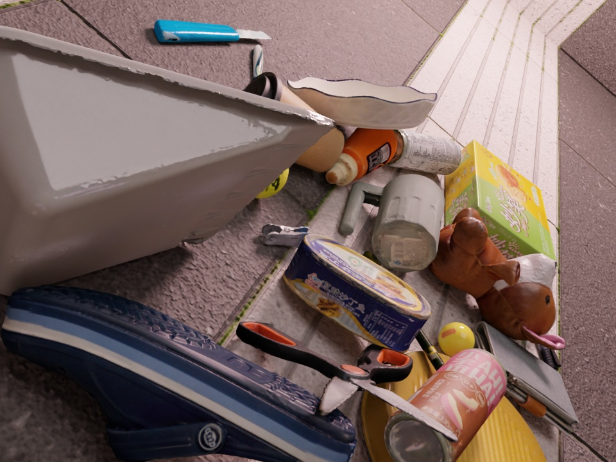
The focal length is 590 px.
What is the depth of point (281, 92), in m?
0.672
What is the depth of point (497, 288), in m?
0.691
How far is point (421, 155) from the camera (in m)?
0.888
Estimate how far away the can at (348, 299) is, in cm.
59.2
